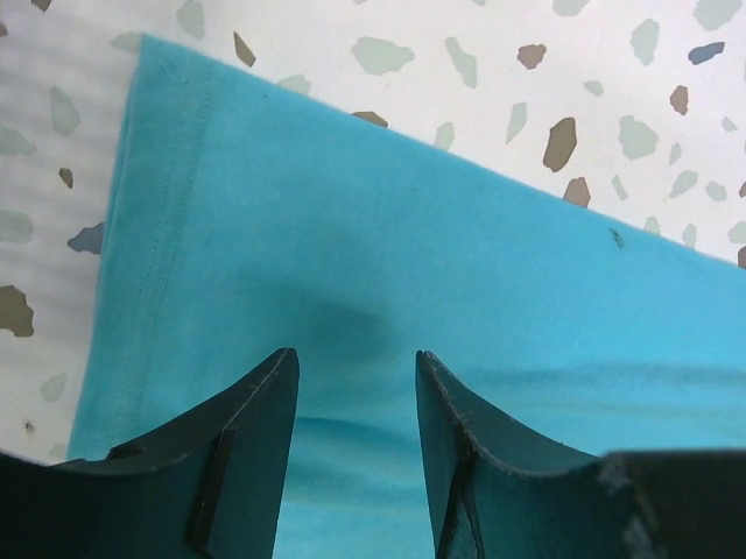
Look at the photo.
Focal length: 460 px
What's the distance between the gripper's fingertips and the cloth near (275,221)?
5.5 centimetres
